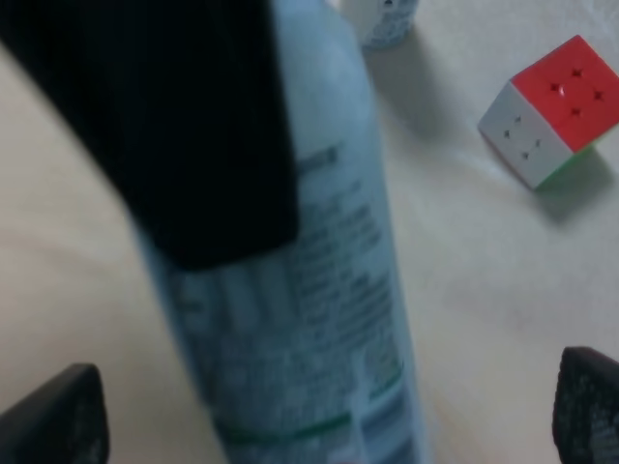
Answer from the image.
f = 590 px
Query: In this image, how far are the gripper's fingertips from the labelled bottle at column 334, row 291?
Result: The distance separating the labelled bottle at column 334, row 291 from the fingertips is 1.0 inches.
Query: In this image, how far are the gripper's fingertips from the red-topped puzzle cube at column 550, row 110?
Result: The distance separating the red-topped puzzle cube at column 550, row 110 from the fingertips is 11.1 inches.
